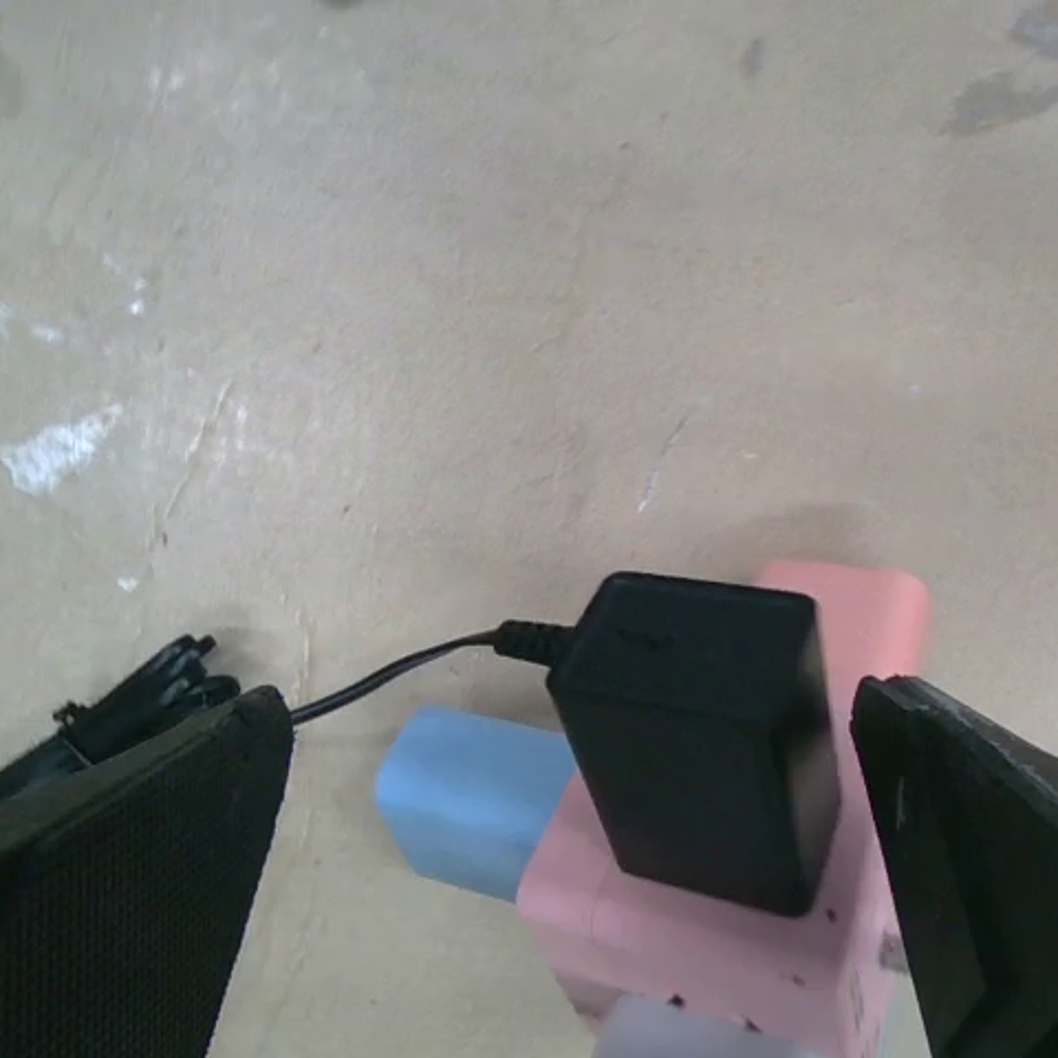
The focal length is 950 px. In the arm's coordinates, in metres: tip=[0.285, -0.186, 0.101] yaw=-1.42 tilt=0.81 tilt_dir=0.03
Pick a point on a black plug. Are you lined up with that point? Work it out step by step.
Black plug: pixel (704, 739)
Going straight down, the gripper lands at: (590, 692)
Gap right in the picture ≈ 0.013 m
Gap up in the picture ≈ -0.002 m
Picture right, in the arm's axes = (cos(yaw), sin(yaw)) = (cos(-1.42), sin(-1.42)) = (0.150, -0.989)
Picture up, in the arm's axes = (-sin(yaw), cos(yaw)) = (0.989, 0.150)
Move = gap right × picture right + gap up × picture up = 0.013 × (0.150, -0.989) + (-0.002) × (0.989, 0.150) = (0.000, -0.013) m
New position = tip + move = (0.285, -0.186) + (0.000, -0.013) = (0.285, -0.199) m
Distance to move = √(0.000² + (-0.013)²) = 0.013 m
Lined up (within 0.02 m)? 0.013 < 0.02, so yes
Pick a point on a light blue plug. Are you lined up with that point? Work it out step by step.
Light blue plug: pixel (466, 796)
Going straight down, the gripper lands at: (590, 692)
Gap right in the picture ≈ -0.022 m
Gap up in the picture ≈ -0.030 m
Picture right, in the arm's axes = (cos(yaw), sin(yaw)) = (cos(-1.42), sin(-1.42)) = (0.150, -0.989)
Picture up, in the arm's axes = (-sin(yaw), cos(yaw)) = (0.989, 0.150)
Move = gap right × picture right + gap up × picture up = -0.022 × (0.150, -0.989) + (-0.030) × (0.989, 0.150) = (-0.033, 0.017) m
New position = tip + move = (0.285, -0.186) + (-0.033, 0.017) = (0.252, -0.169) m
Distance to move = √((-0.033)² + 0.017²) = 0.037 m
Lined up (within 0.02 m)? 0.037 ≥ 0.02, so no
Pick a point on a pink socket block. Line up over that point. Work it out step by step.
Pink socket block: pixel (728, 937)
Going straight down, the gripper lands at: (590, 692)
Gap right in the picture ≈ 0.021 m
Gap up in the picture ≈ -0.040 m
Picture right, in the arm's axes = (cos(yaw), sin(yaw)) = (cos(-1.42), sin(-1.42)) = (0.150, -0.989)
Picture up, in the arm's axes = (-sin(yaw), cos(yaw)) = (0.989, 0.150)
Move = gap right × picture right + gap up × picture up = 0.021 × (0.150, -0.989) + (-0.040) × (0.989, 0.150) = (-0.036, -0.027) m
New position = tip + move = (0.285, -0.186) + (-0.036, -0.027) = (0.249, -0.213) m
Distance to move = √((-0.036)² + (-0.027)²) = 0.045 m
Lined up before moving (within 0.02 m)? 0.045 ≥ 0.02, so no
